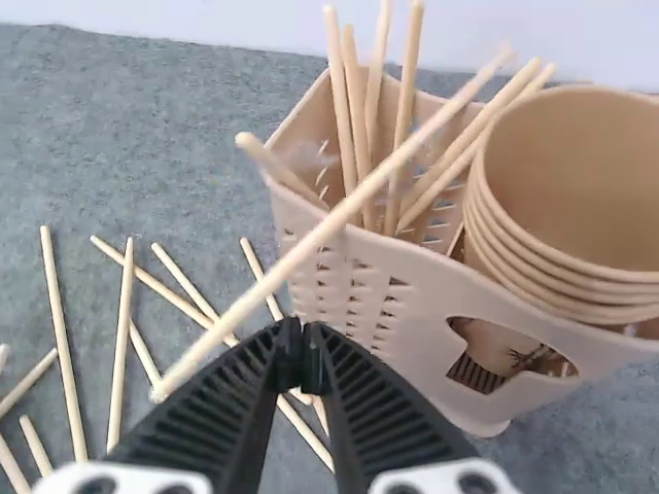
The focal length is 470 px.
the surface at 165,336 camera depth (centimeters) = 29.1
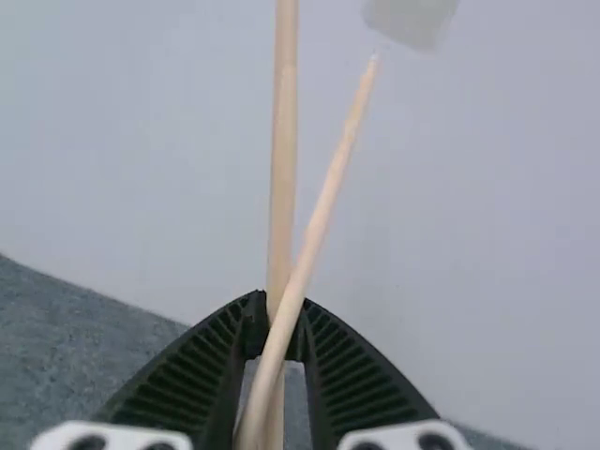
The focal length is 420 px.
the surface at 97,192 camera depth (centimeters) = 41.1
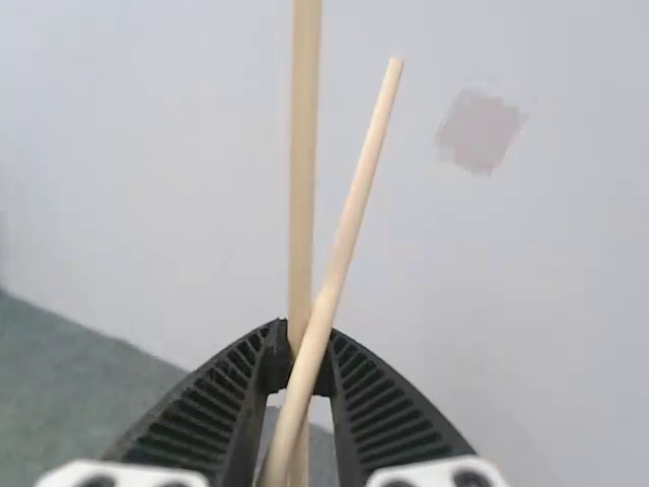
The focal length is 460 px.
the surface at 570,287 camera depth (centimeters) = 42.0
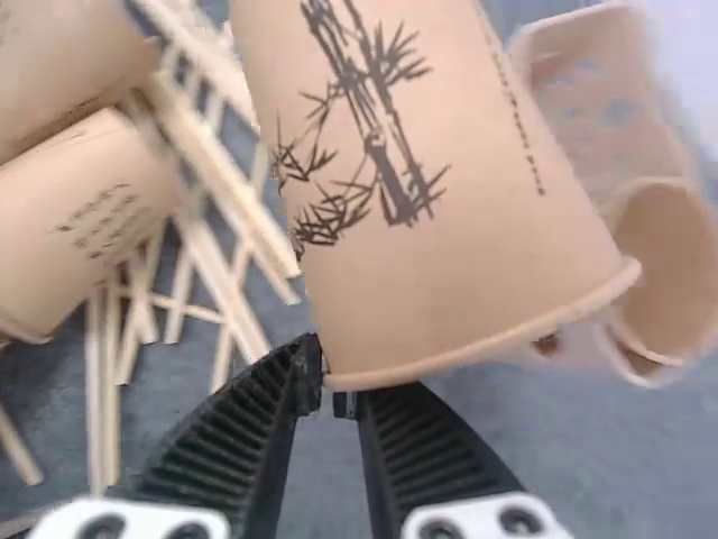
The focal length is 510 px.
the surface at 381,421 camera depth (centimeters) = 10.0
